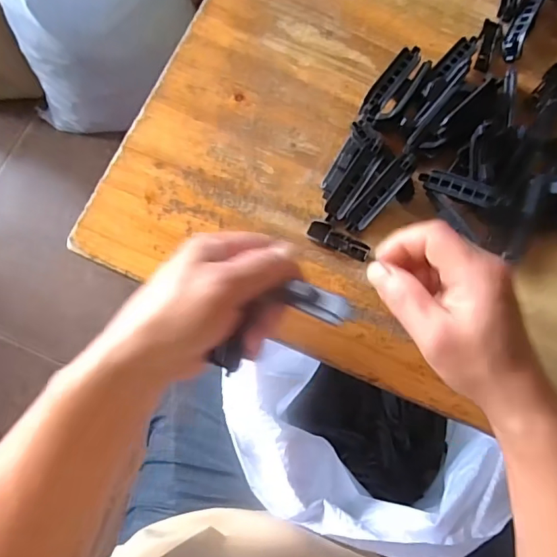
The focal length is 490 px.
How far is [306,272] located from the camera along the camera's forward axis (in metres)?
0.38

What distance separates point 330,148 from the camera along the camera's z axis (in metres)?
0.41

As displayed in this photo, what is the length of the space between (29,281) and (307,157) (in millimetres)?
1059

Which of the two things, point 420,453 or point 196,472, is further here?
point 420,453

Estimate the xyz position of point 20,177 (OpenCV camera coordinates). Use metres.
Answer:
(-0.620, -0.240, 1.262)

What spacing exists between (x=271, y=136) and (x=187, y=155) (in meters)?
0.07

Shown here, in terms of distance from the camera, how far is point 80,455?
0.976 ft

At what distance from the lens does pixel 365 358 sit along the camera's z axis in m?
0.37

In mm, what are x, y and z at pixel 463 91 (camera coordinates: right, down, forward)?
(151, -151, 394)

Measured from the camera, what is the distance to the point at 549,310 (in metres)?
0.39

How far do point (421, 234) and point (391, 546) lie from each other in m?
0.29

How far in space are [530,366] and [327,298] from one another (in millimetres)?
127

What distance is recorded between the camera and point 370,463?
65.8cm

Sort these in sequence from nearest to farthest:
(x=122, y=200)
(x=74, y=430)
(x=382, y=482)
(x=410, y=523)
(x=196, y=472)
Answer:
(x=74, y=430), (x=122, y=200), (x=410, y=523), (x=196, y=472), (x=382, y=482)

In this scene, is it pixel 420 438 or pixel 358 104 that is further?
pixel 420 438

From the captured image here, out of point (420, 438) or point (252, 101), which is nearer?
point (252, 101)

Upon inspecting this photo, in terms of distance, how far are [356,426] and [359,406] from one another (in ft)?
0.09

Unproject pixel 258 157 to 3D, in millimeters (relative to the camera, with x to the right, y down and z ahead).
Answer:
(-15, -99, 411)

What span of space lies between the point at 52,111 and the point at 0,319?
0.51m

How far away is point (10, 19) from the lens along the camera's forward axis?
93.4cm

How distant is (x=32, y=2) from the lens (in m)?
0.83

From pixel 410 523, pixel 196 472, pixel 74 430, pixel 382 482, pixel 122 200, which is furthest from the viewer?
pixel 382 482

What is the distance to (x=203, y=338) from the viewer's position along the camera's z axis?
0.963 ft
